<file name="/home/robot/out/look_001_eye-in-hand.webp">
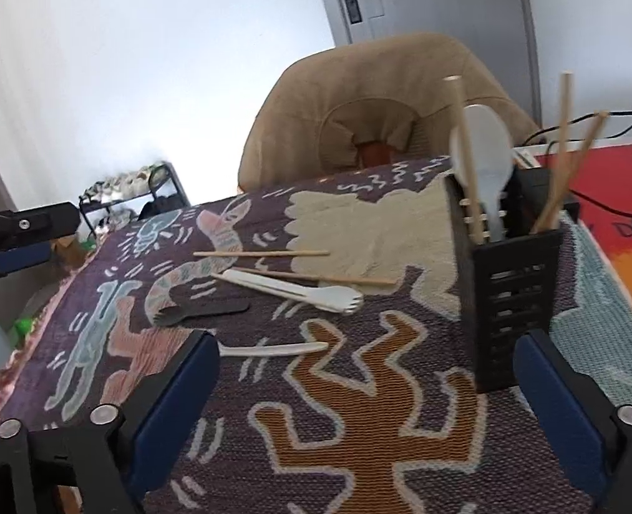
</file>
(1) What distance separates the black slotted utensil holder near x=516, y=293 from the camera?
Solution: Approx. 0.169 m
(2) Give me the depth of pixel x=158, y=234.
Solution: Approx. 0.573 m
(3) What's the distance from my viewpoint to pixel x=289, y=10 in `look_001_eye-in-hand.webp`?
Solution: Approx. 1.400 m
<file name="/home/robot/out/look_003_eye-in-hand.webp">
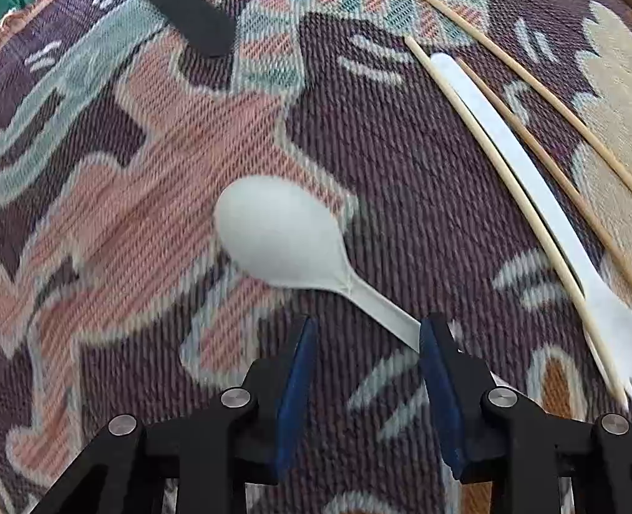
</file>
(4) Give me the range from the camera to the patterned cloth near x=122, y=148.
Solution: Approx. 0.156 m
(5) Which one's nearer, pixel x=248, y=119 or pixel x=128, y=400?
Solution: Pixel x=128, y=400
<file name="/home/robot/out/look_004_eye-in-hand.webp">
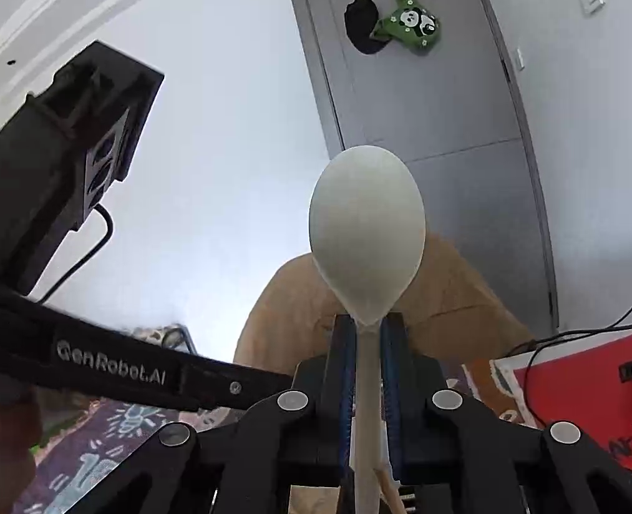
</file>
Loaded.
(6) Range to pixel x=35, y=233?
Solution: Approx. 0.087 m
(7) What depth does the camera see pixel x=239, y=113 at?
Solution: Approx. 1.693 m
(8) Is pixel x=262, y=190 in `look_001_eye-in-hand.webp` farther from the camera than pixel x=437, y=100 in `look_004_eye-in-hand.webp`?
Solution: Nope
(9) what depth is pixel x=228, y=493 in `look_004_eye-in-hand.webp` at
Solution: Approx. 0.057 m
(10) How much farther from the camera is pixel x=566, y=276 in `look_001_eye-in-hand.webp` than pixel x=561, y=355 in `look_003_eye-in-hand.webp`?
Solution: 0.144 m
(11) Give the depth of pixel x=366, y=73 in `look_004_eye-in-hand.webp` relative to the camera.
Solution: Approx. 1.513 m
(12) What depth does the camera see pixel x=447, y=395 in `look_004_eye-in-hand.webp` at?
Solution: Approx. 0.079 m
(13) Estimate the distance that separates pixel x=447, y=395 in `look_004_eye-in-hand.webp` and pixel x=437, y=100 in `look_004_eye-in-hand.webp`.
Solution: Approx. 1.629 m
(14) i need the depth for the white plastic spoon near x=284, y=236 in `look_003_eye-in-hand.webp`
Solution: Approx. 0.138 m
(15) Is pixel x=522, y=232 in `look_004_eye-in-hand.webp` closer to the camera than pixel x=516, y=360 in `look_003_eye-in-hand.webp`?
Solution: Nope
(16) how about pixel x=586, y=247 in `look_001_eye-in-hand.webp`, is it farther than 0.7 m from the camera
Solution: Nope
